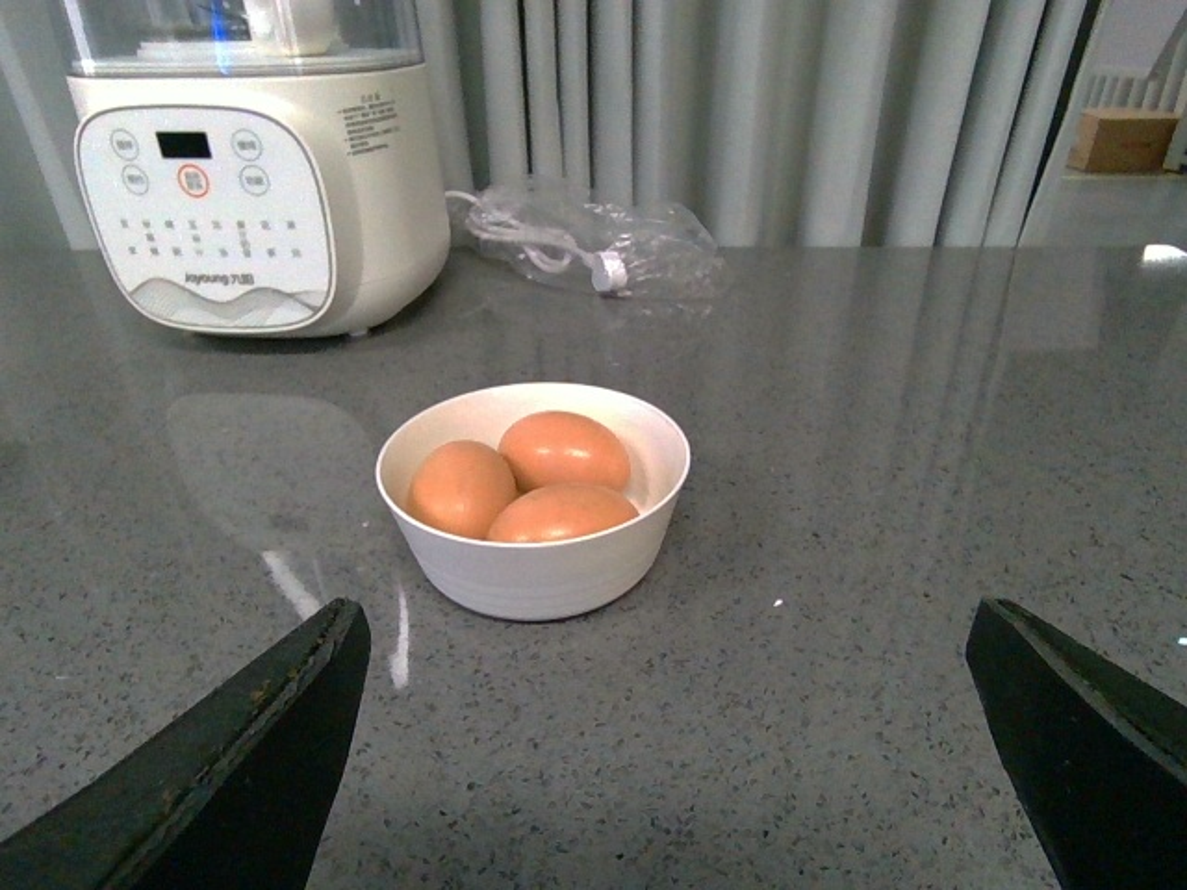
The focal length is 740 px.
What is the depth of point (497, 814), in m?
0.203
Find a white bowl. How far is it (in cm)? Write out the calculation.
Pixel: (559, 579)
Opposite edges: (386, 501), (676, 501)
Size in the image = 676 - 386 = 290 px
Real size ≈ 10.5 cm
Distance from the camera = focal length * real size / size in the image = 740 * 10.5 / 290 = 26.8 cm
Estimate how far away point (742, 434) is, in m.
0.388
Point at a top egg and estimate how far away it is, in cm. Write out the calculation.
Pixel: (549, 445)
Opposite edges: (499, 450), (625, 450)
Size in the image = 625 - 499 = 126 px
Real size ≈ 5.2 cm
Distance from the camera = focal length * real size / size in the image = 740 * 5.2 / 126 = 30.5 cm
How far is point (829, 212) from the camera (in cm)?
70.3
